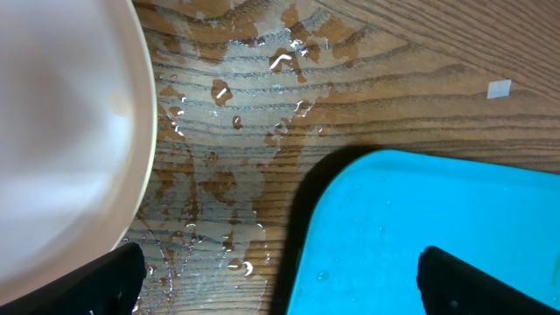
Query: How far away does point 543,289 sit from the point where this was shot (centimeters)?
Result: roughly 32.2 centimeters
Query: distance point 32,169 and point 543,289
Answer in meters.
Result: roughly 0.474 meters
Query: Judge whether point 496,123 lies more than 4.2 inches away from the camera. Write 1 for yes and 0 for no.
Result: 1
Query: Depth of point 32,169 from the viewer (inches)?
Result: roughly 4.6 inches
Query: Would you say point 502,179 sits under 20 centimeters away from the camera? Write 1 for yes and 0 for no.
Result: 0
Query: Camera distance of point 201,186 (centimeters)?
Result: roughly 14.9 centimeters
